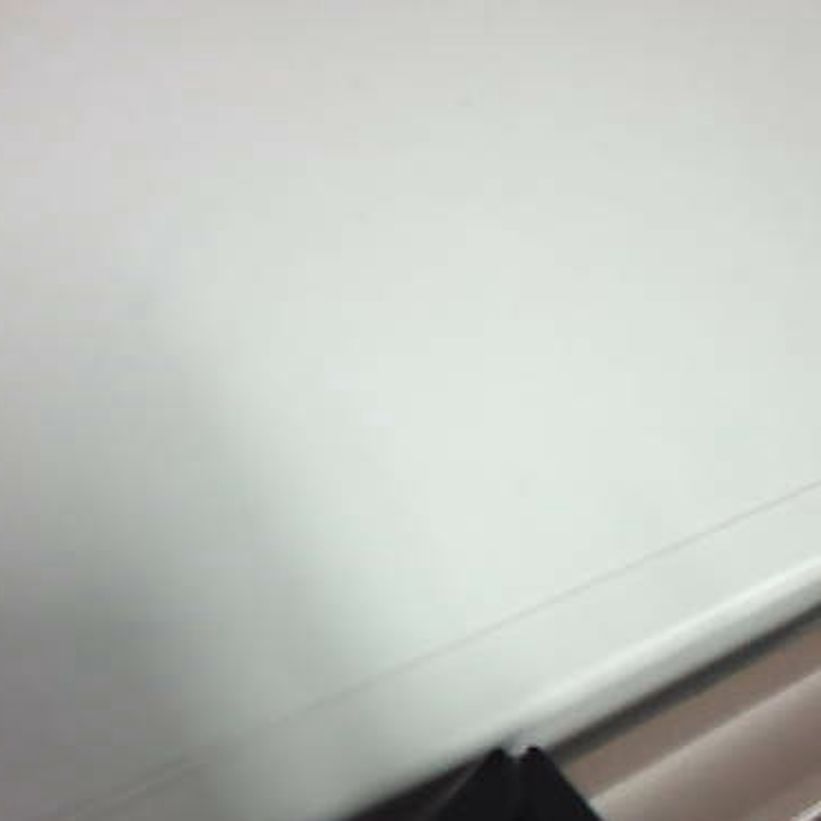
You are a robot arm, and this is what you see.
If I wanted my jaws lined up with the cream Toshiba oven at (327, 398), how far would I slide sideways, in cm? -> Left by 2.9cm
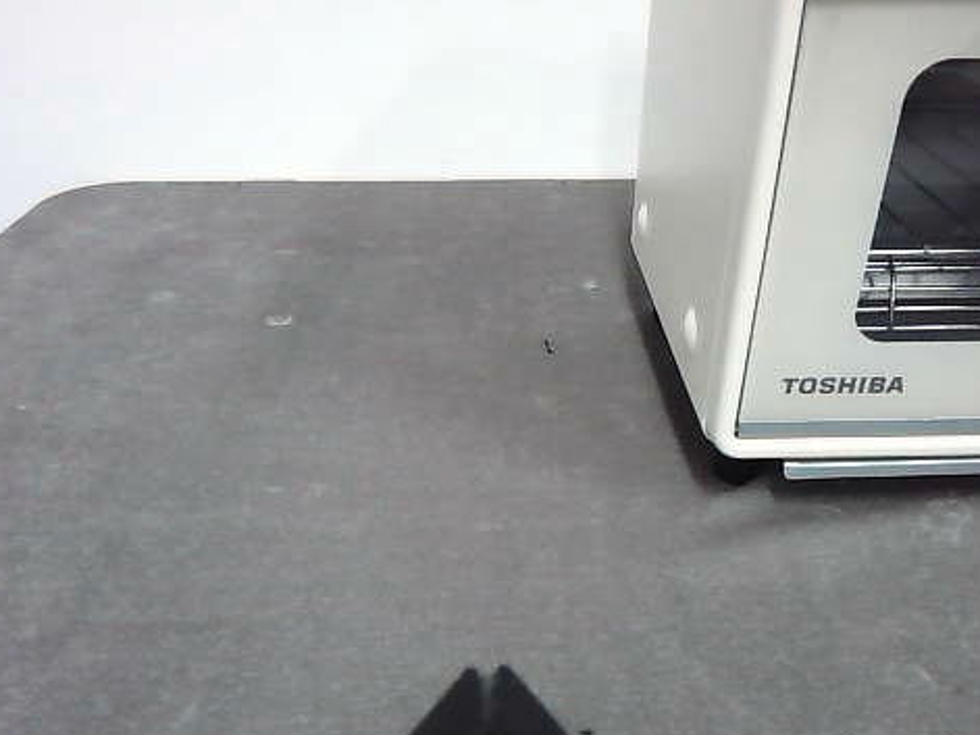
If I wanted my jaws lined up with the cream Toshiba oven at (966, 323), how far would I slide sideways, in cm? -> Right by 15.8cm
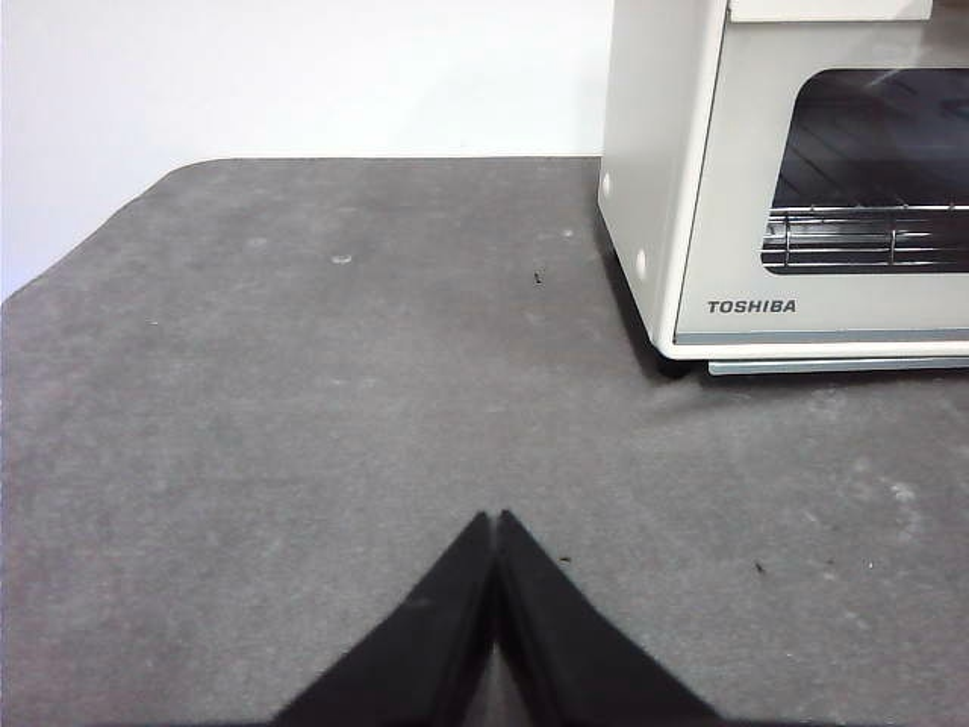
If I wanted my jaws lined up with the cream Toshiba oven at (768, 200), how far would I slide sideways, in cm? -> Right by 11.6cm
